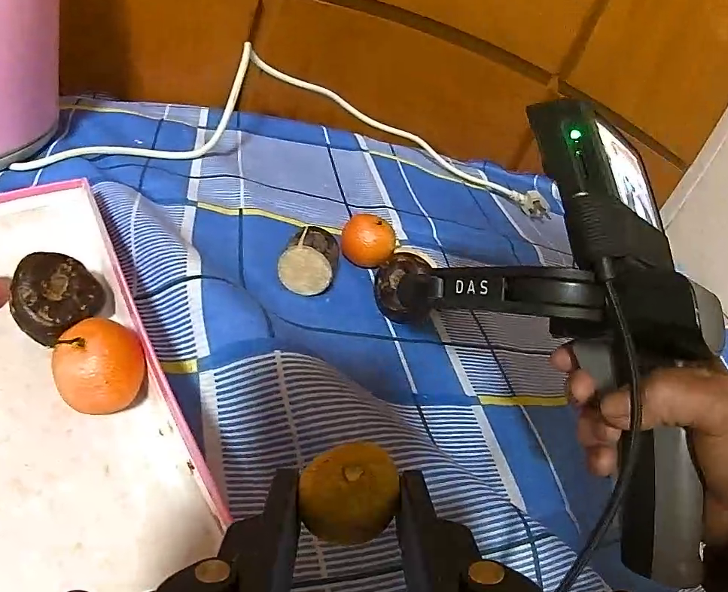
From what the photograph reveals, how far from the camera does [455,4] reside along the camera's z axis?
45.1cm

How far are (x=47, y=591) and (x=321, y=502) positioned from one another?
114mm

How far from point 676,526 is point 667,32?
0.69m

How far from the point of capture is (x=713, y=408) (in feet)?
0.42

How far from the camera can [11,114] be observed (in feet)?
0.84

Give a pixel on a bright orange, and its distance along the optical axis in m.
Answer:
(99, 366), 0.155 m

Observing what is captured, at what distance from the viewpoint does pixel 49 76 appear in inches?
10.89

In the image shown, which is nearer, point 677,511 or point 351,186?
point 677,511

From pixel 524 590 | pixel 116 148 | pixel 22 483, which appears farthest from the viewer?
pixel 116 148

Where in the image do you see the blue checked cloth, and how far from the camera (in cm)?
(350, 379), 22.1 cm

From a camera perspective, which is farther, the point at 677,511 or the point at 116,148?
the point at 116,148

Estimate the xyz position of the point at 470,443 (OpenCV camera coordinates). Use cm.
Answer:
(5.9, 7.9, 23.9)

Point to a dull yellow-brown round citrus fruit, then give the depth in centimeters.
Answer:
[350,503], 10.2 centimeters

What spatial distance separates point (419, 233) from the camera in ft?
1.29

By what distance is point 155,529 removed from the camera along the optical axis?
14.5 centimetres

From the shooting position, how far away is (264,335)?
20.7 centimetres

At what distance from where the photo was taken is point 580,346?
0.558ft

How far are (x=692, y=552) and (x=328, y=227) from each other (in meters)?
0.31

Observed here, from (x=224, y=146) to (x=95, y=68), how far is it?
20.1 centimetres

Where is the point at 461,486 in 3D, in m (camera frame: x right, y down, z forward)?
(0.041, 0.078, 0.178)
